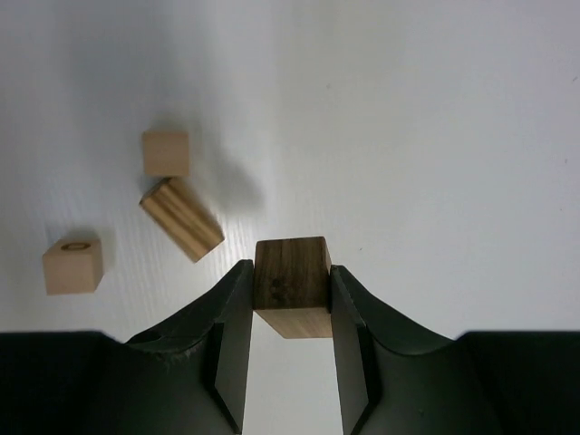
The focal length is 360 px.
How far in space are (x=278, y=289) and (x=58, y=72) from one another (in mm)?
217

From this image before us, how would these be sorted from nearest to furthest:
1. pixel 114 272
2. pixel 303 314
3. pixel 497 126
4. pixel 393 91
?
pixel 303 314, pixel 114 272, pixel 393 91, pixel 497 126

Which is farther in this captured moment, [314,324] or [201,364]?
[314,324]

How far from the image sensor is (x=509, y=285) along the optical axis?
0.411 meters

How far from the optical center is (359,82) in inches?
11.62

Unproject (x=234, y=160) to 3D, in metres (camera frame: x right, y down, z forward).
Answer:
(-0.049, -0.048, 0.282)

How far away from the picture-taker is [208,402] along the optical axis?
71 millimetres

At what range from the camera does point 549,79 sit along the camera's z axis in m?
0.352

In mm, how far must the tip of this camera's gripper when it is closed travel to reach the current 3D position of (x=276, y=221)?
159

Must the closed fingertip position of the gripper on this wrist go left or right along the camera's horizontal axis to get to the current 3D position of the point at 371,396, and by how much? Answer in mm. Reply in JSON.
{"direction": "right", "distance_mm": 17}

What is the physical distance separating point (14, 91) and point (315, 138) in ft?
0.690

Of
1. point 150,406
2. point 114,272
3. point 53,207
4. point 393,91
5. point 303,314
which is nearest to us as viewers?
point 150,406

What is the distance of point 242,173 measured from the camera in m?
0.286

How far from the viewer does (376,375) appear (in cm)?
6.2

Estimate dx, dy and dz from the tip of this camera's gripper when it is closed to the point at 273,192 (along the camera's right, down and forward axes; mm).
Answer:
(-17, -46, 149)

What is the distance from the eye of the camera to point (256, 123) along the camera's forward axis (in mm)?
279

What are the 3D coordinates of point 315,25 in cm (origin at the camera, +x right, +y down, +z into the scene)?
(1.5, -15.2, 27.4)

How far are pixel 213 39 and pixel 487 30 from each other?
244mm

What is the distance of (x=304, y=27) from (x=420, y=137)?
140mm

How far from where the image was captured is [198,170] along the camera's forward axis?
0.904ft

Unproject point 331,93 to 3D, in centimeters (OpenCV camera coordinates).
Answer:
(2.8, -10.5, 29.1)

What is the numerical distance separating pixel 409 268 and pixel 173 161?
0.247m

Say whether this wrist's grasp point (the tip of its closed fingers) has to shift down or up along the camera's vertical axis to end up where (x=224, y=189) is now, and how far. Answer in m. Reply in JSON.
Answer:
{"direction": "up", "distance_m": 0.047}

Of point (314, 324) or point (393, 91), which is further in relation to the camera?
point (393, 91)

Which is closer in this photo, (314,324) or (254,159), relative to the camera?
(314,324)

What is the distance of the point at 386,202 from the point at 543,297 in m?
0.267

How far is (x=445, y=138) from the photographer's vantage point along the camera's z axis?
0.334 metres
